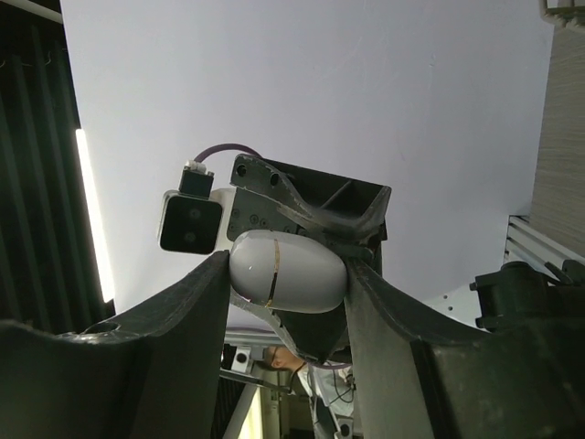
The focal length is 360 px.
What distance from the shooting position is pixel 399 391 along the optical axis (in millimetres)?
69

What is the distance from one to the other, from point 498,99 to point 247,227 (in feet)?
2.059

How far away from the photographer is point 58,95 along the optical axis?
189.7cm

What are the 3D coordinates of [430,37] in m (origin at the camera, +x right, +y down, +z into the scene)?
(0.252, -0.333, 0.651)

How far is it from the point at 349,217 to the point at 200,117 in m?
0.656

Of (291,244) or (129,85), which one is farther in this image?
(129,85)

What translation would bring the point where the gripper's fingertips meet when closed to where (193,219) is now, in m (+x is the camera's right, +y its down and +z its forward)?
(-0.071, -0.018, 0.113)

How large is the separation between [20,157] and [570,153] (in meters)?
2.073

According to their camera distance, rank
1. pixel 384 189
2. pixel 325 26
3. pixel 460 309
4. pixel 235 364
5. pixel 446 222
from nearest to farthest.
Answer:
pixel 384 189
pixel 460 309
pixel 325 26
pixel 446 222
pixel 235 364

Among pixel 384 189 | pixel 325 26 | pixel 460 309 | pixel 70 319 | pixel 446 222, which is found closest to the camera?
pixel 384 189

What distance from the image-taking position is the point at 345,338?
0.174 metres

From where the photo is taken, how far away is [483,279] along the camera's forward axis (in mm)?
444

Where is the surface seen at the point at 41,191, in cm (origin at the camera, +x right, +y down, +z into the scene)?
(-123.8, -13.5, 173.8)

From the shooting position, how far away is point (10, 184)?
1.596m

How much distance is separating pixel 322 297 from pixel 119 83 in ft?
2.595

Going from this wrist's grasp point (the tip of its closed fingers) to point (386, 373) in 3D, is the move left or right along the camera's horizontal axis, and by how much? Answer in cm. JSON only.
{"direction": "right", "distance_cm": 2.3}

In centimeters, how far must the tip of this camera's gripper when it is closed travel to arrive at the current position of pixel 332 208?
4.5

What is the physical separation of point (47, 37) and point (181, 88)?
64.23 inches

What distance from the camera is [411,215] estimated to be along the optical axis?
738mm

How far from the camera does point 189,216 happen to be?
0.856 ft

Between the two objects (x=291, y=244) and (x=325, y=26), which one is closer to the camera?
(x=291, y=244)

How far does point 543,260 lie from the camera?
580 mm

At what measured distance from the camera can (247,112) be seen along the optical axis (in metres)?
0.729

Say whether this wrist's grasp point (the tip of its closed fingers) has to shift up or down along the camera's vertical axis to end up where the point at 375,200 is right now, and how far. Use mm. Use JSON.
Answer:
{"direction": "up", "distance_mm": 28}

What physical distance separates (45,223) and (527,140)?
6.589ft

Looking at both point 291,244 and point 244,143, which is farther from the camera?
point 244,143

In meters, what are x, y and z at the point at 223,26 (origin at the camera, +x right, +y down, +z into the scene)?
(-0.137, -0.375, 0.693)
